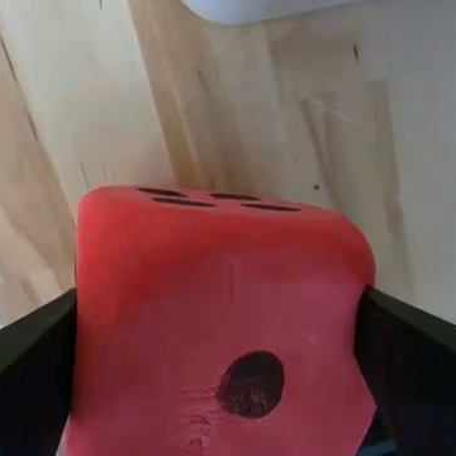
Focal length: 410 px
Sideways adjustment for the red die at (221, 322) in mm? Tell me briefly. It's 2 mm left.
